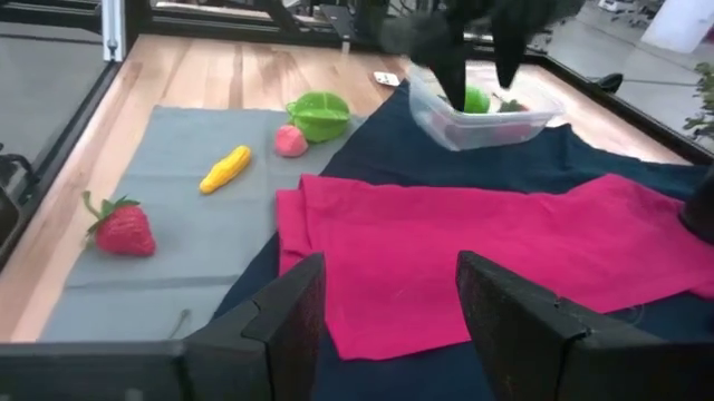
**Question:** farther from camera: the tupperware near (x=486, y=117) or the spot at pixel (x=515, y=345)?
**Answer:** tupperware near (x=486, y=117)

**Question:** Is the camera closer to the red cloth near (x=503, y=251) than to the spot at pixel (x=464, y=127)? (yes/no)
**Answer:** yes

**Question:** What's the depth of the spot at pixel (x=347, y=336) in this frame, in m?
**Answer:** 0.210

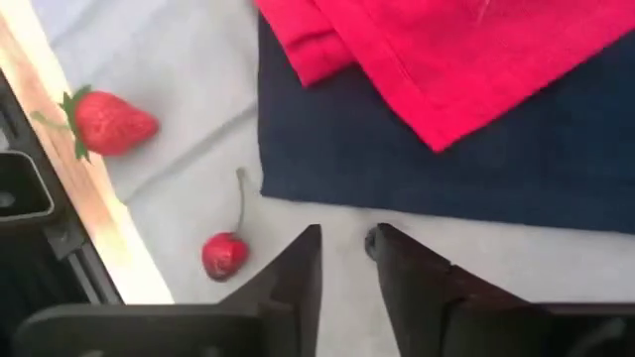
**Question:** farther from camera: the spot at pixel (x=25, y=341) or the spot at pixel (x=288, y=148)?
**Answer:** spot at pixel (x=288, y=148)

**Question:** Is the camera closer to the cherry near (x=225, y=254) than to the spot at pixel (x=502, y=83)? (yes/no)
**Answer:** no

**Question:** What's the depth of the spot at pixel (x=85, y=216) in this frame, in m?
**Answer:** 0.192

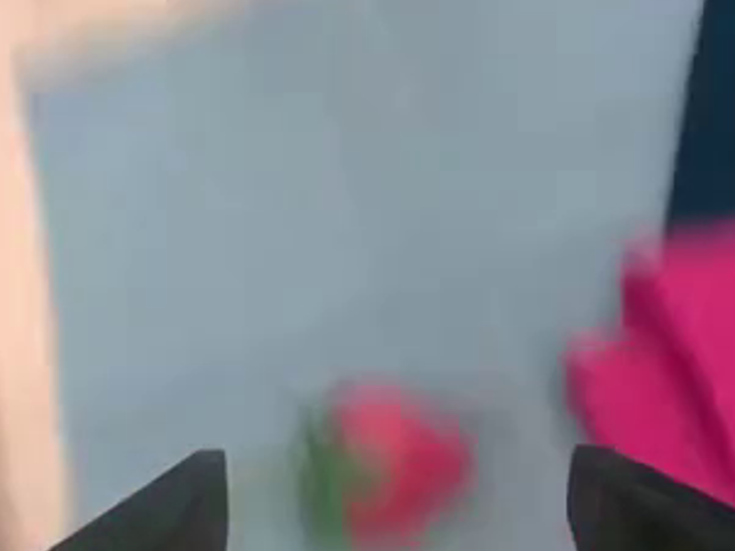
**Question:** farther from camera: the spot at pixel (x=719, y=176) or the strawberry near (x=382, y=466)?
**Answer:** spot at pixel (x=719, y=176)

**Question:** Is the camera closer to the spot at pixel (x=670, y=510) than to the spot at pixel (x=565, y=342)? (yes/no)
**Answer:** yes

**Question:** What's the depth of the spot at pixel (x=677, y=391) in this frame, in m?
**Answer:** 0.170

